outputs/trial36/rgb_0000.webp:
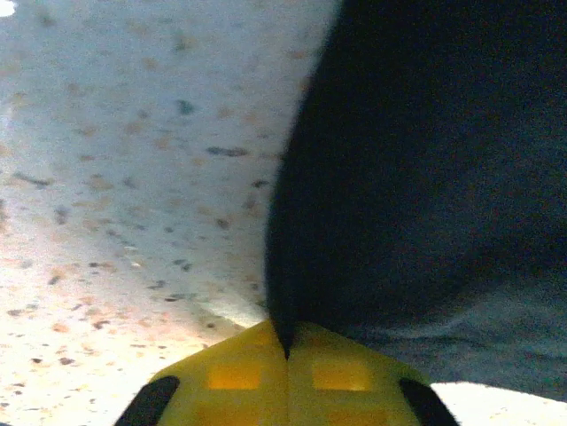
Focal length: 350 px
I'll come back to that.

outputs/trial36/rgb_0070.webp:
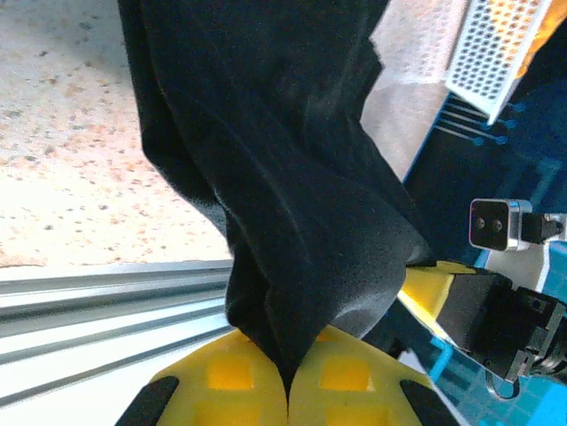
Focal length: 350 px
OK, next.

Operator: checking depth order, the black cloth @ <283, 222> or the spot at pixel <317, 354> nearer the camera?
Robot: The spot at pixel <317, 354>
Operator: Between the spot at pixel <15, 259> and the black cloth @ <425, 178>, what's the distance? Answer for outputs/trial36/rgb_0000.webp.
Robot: 3.2 inches
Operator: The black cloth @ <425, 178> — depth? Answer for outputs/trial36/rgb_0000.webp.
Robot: 2.7 inches
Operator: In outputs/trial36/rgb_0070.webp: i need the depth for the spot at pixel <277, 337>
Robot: 3.1 inches
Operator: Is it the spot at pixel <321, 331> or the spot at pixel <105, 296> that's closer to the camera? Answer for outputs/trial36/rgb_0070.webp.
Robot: The spot at pixel <321, 331>
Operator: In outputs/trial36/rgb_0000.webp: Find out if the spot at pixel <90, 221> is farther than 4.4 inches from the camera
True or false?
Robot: False
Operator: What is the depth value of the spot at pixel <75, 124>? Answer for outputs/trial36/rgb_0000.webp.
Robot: 2.1 inches
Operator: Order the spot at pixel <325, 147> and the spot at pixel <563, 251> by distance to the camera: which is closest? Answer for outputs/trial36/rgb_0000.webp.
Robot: The spot at pixel <325, 147>
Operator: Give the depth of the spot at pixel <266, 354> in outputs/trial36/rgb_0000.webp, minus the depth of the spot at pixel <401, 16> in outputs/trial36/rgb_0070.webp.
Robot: -11.3 inches
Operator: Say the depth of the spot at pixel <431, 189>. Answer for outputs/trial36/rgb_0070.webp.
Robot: 30.0 inches
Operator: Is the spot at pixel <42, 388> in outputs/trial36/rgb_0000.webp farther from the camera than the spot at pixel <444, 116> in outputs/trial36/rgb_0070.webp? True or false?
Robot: False
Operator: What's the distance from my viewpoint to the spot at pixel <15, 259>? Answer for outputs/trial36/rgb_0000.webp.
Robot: 2.6 inches
